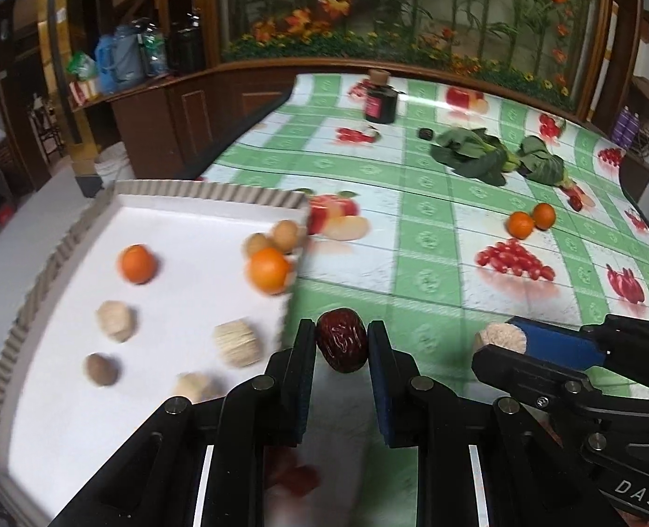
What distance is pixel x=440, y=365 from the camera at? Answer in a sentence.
Pixel x=440, y=365 lies at roughly 175 millimeters from the camera.

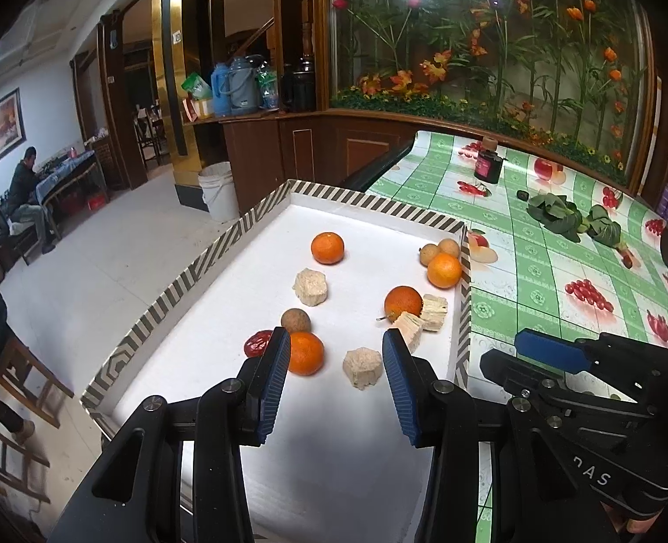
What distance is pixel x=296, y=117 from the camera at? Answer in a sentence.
Pixel x=296, y=117 lies at roughly 1251 millimeters from the camera.

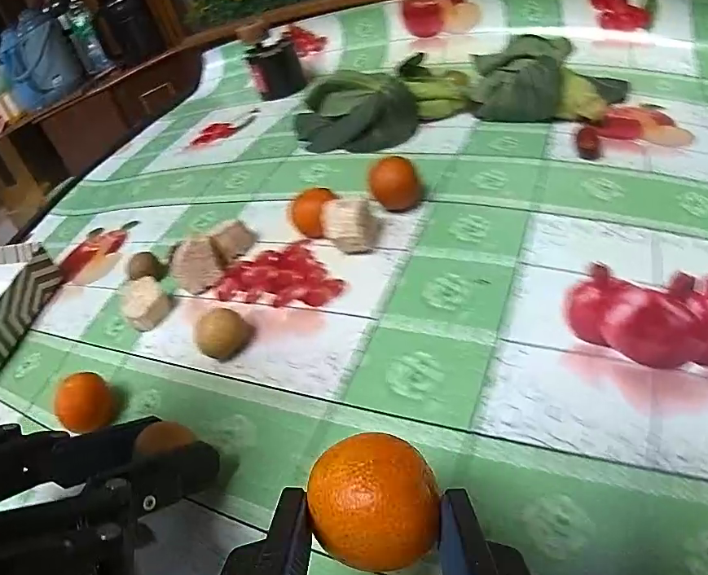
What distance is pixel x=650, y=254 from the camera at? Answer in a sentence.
Pixel x=650, y=254 lies at roughly 222 millimeters from the camera.

